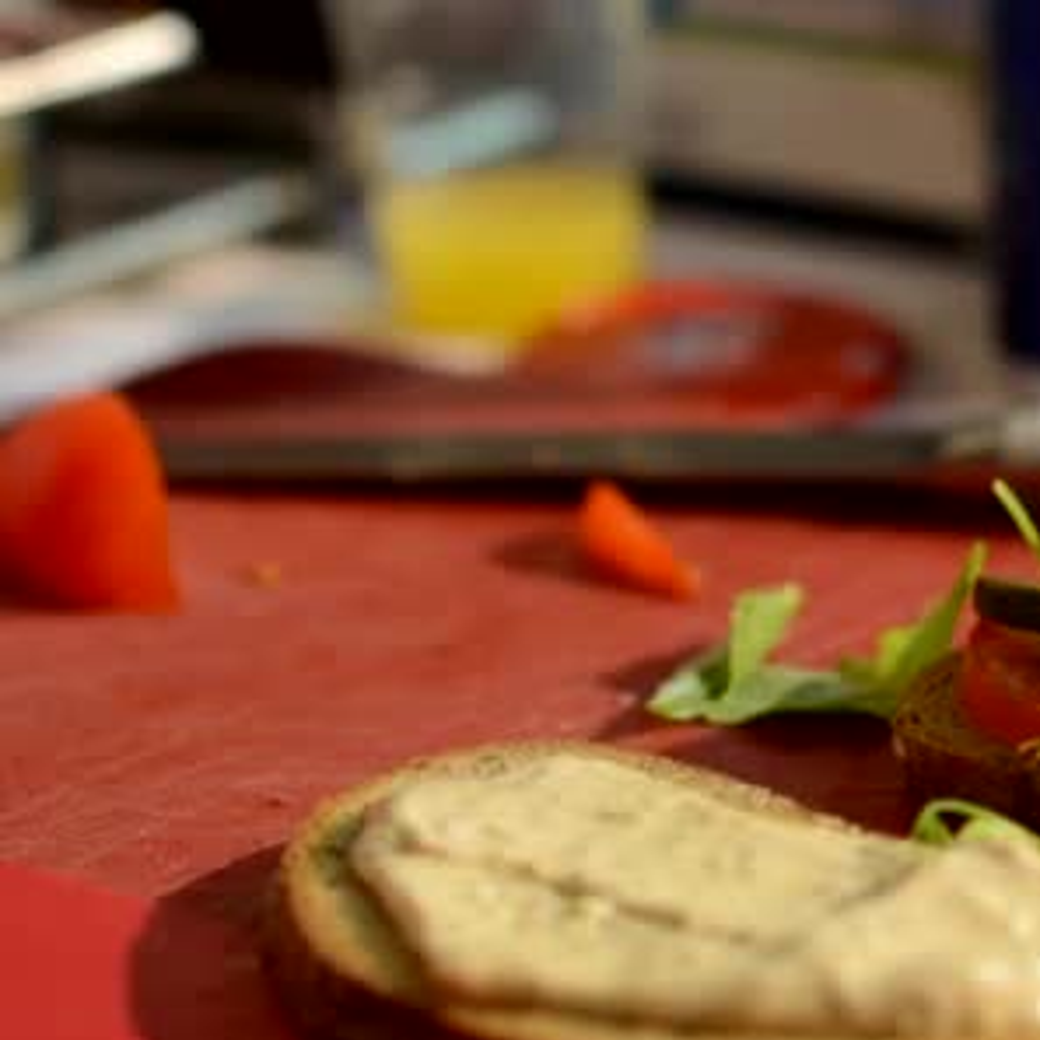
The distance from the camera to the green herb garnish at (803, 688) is 56 centimeters.
